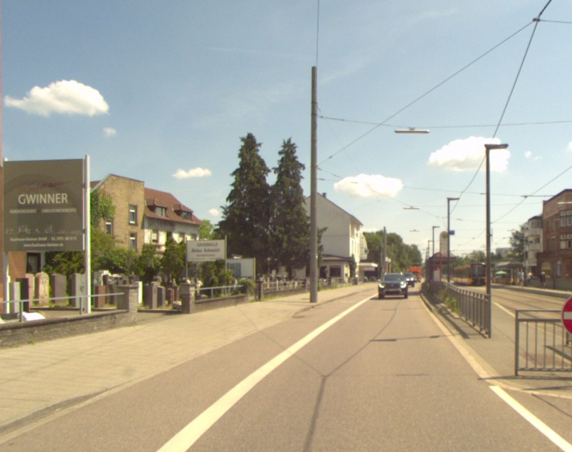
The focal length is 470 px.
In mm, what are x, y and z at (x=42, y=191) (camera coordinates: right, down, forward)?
(-5667, -729, 12536)

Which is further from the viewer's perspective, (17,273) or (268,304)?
(268,304)

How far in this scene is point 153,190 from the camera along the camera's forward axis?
216ft

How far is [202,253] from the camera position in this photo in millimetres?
22963

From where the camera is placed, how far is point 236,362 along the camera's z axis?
9.02 meters

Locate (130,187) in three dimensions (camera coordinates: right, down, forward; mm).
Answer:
(-16512, -3890, 56170)

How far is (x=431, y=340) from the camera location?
34.8ft

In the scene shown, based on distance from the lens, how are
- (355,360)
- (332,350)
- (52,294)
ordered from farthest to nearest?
1. (52,294)
2. (332,350)
3. (355,360)

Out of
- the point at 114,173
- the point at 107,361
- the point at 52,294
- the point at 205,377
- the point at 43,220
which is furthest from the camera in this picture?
the point at 114,173

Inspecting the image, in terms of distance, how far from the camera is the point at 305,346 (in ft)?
35.0

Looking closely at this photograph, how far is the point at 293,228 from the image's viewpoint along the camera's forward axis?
158 ft

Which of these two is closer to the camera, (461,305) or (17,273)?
(17,273)

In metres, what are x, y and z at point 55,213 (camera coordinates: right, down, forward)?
(-5.36, -0.21, 12.41)

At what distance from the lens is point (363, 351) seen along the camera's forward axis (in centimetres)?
961

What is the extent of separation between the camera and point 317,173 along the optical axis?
82.0ft

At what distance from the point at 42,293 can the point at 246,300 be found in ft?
25.7

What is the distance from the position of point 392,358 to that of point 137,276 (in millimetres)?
18534

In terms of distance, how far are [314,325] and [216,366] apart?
672 centimetres

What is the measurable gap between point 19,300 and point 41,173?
3078 millimetres

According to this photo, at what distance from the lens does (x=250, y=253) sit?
163 ft

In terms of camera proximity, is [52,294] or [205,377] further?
[52,294]

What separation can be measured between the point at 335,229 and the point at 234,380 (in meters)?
64.1

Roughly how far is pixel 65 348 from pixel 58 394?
362 cm
